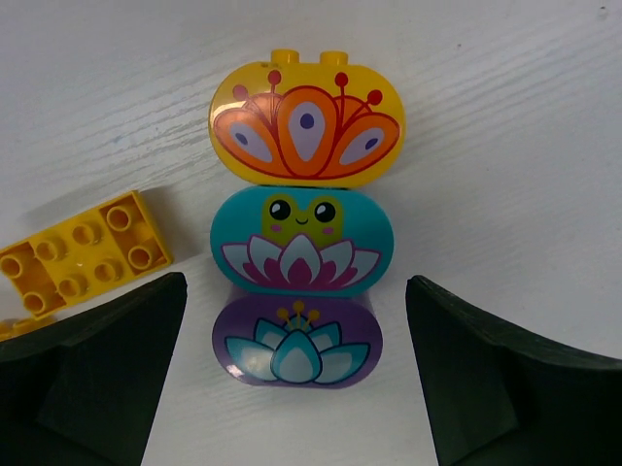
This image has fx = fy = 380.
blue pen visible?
No
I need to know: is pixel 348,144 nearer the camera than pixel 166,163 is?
Yes
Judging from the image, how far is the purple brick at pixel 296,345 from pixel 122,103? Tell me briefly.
Looks like 0.115m.
